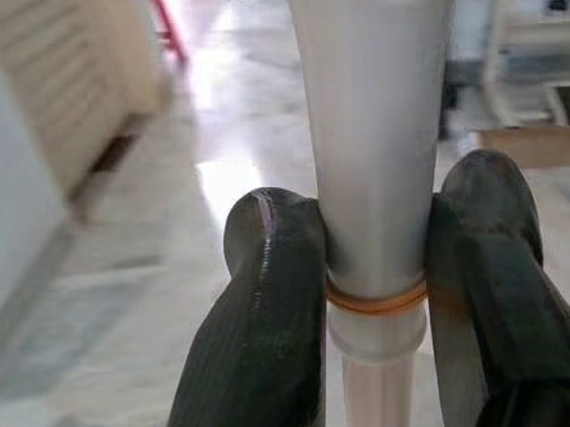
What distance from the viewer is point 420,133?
0.079m

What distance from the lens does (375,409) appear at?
0.130 metres

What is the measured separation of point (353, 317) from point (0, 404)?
44.07 inches

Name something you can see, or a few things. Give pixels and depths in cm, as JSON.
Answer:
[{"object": "handle", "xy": [367, 72], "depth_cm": 7.0}]

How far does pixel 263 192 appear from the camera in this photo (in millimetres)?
99

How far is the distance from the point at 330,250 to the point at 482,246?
31 millimetres

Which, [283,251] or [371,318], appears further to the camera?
[371,318]

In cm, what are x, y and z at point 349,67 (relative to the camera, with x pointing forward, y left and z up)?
(7.0, -0.9, 2.0)

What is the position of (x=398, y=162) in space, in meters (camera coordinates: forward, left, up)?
(0.080, -0.018, 0.008)

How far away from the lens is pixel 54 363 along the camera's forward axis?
1090mm

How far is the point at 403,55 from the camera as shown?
6.8cm

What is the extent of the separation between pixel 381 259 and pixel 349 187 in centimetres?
1.7

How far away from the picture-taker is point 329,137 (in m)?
0.080

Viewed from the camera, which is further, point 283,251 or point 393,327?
point 393,327

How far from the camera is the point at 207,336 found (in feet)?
0.222

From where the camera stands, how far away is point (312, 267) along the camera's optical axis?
0.244 ft
